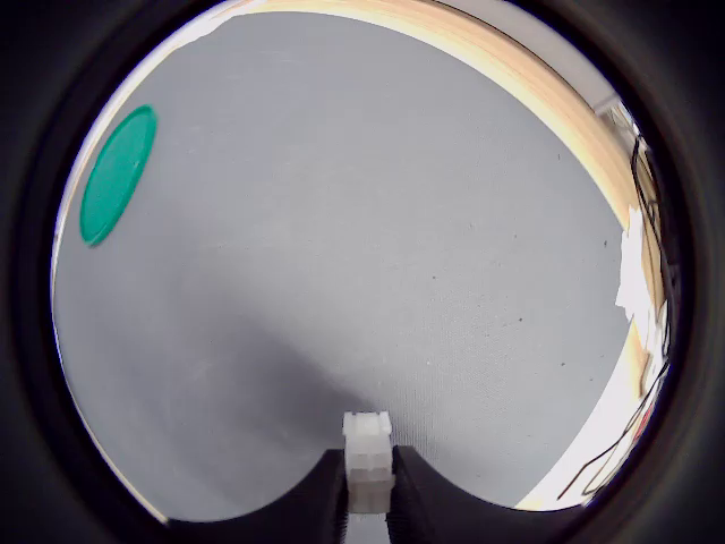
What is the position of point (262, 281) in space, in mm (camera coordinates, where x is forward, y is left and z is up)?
(96, 32, 0)

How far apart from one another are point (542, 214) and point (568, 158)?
1.77 inches

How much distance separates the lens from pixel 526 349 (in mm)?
102

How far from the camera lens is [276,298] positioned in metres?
0.097

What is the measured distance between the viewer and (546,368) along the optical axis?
0.103 metres

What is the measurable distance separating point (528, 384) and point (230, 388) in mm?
110

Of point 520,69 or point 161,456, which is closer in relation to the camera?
point 161,456

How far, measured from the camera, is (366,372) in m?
0.098

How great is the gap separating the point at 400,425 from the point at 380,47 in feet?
0.517

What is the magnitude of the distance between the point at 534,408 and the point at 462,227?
0.080 metres

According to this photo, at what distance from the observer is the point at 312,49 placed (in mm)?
101

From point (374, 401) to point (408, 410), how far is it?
1.2 cm

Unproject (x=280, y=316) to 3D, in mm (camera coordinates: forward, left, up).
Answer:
(97, 26, -11)

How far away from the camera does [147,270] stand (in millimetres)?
93

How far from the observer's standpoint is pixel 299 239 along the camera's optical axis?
3.84 inches

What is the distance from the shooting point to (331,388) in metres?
0.097

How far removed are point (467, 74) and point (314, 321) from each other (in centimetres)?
12.5

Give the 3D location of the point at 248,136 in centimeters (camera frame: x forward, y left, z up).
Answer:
(9.7, 4.3, 5.3)

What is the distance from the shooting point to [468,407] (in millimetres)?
100
